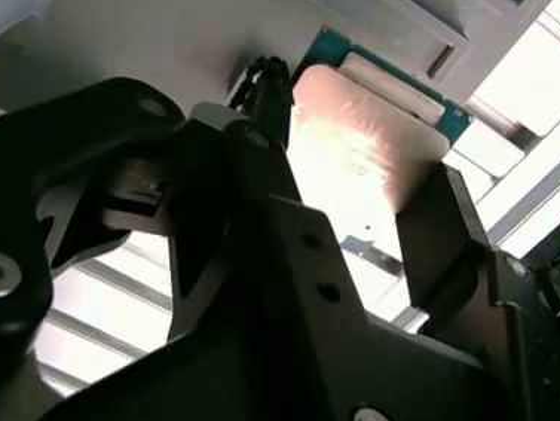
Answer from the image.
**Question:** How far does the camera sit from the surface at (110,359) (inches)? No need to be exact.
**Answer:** 12

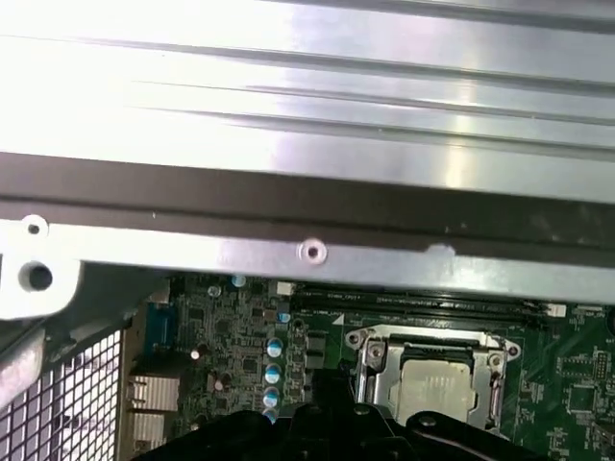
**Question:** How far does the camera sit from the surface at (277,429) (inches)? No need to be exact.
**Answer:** 4

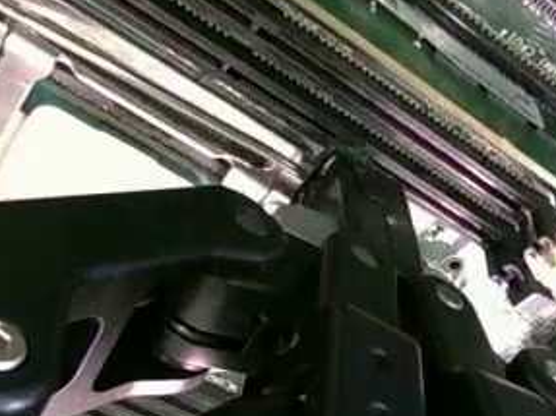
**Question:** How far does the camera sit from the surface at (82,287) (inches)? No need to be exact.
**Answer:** 4

